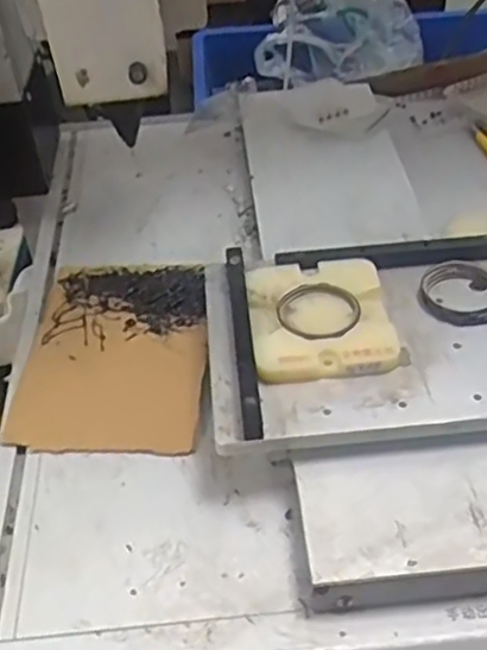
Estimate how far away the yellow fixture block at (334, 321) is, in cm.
43.6
